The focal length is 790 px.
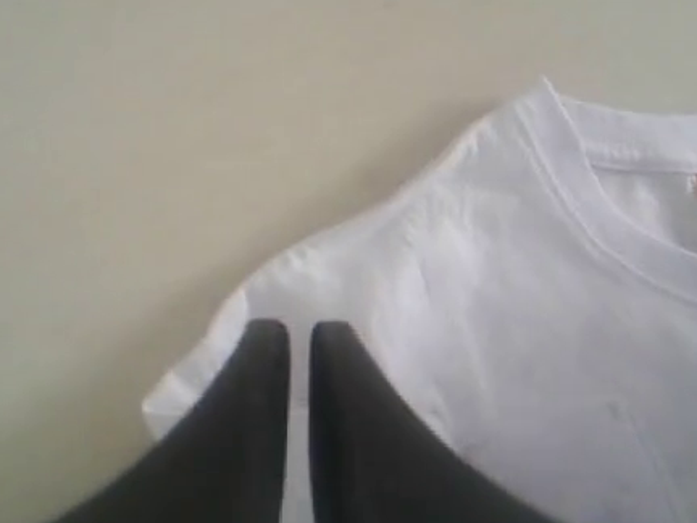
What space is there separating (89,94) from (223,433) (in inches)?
7.65

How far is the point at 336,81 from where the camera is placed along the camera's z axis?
0.905 feet

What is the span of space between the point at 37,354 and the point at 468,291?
0.136 m

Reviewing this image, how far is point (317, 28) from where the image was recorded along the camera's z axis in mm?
278

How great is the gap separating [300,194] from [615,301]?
0.383 feet

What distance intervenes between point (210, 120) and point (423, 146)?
75 millimetres

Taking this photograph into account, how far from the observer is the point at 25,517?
0.221 meters

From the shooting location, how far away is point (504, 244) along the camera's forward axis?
0.275 m

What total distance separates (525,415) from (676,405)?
5.9 centimetres

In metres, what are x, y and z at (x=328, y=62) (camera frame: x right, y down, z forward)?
(-0.007, -0.070, 0.277)

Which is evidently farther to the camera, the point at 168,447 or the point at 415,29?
the point at 415,29

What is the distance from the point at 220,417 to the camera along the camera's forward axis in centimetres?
9.1

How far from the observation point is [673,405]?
283mm

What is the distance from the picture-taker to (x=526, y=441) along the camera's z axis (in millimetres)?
261

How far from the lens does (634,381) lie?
0.280 m

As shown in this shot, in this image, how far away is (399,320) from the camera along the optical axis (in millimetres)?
251

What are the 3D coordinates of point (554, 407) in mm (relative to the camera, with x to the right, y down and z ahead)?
(67, 47, 267)

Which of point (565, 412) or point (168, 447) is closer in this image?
point (168, 447)

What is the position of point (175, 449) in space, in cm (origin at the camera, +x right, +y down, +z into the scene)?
(-1.8, 2.0, 8.4)

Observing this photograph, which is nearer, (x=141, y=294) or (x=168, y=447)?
(x=168, y=447)
